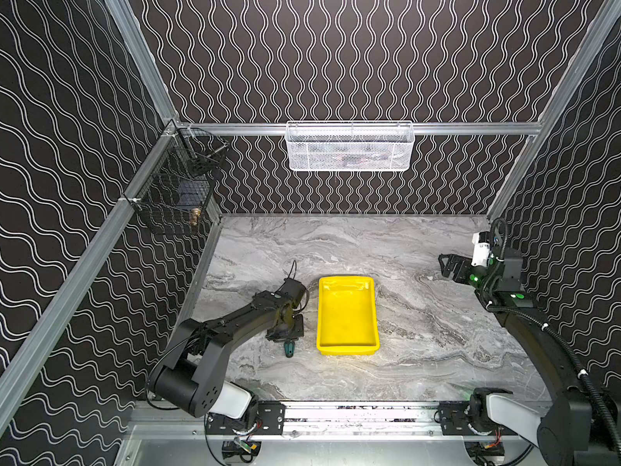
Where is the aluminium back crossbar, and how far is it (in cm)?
(184, 129), 93.1 cm
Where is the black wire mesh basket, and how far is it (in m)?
(178, 190), 0.925 m
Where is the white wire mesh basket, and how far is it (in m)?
(327, 146), 0.614 m
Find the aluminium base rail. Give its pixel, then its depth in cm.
(304, 421), 77.1 cm
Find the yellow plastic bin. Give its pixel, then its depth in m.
(348, 320), 0.927 m
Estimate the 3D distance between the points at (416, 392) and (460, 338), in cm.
22.3
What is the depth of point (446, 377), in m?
0.830
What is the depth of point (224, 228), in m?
1.194
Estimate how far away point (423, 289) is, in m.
1.012
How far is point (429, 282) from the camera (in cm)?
103.0
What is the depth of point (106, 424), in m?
0.682
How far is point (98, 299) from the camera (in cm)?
65.7
